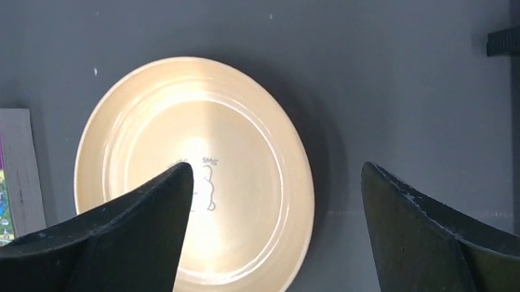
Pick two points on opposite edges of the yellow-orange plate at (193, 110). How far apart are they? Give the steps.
Real size ≈ 19.3 cm
Opposite edges: (117, 82), (285, 290)
Size in pixels = √((285 - 117)² + (290 - 82)²) = 267 px
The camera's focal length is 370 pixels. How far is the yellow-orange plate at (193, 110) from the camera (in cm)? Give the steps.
Depth = focal length × real size / size in pixels = 370 × 19.3 / 267 = 26.7 cm
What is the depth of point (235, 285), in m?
0.27
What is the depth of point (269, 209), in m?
0.26
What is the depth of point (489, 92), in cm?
22.7
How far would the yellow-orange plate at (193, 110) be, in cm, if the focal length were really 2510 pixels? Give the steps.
Depth = focal length × real size / size in pixels = 2510 × 19.3 / 267 = 181.4 cm
